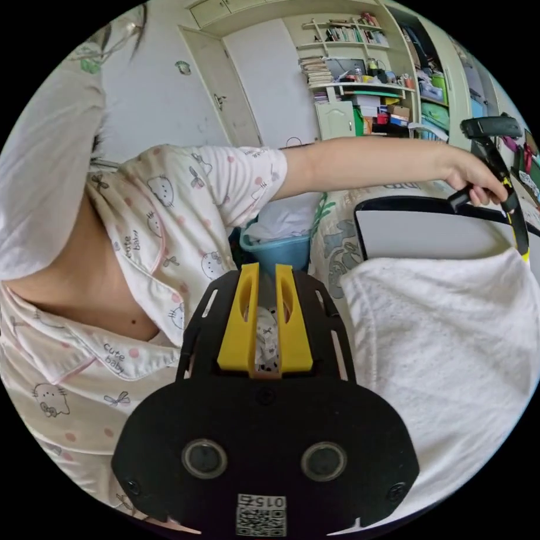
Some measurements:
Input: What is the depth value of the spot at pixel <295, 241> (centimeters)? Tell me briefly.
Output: About 62.4 cm.
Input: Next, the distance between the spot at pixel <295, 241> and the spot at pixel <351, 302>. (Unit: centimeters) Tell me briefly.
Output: roughly 46.8 cm
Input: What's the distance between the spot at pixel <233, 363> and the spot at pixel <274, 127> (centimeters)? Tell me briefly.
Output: The distance is about 328.5 cm.
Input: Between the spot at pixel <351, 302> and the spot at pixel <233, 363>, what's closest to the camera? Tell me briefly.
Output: Going with the spot at pixel <233, 363>.
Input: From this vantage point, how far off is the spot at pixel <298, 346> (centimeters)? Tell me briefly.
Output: 6.6 cm or so.
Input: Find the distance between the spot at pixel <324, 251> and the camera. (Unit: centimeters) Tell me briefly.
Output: Maybe 35.5 cm.
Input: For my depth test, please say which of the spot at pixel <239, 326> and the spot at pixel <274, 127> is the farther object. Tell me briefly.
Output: I'd go with the spot at pixel <274, 127>.
